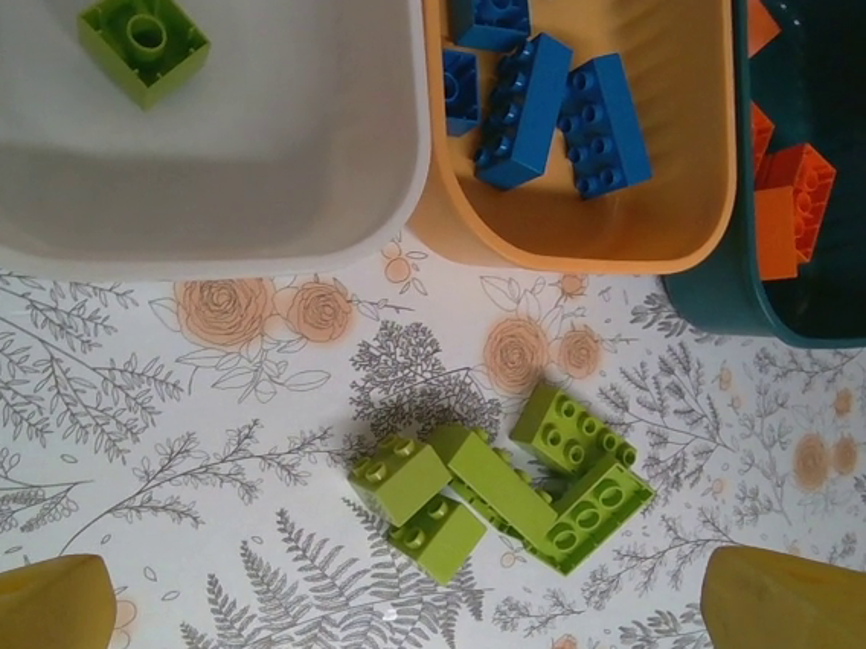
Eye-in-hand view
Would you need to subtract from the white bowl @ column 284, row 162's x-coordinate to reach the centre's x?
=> no
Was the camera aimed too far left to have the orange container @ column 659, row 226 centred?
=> yes
